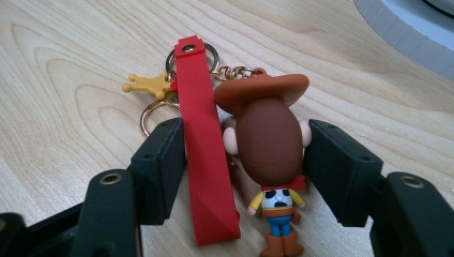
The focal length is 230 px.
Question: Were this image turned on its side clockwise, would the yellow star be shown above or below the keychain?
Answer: above

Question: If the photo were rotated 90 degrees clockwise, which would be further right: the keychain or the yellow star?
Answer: the yellow star

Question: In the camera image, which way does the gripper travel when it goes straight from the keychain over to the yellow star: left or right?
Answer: left

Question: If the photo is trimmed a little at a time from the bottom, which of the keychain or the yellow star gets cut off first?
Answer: the keychain

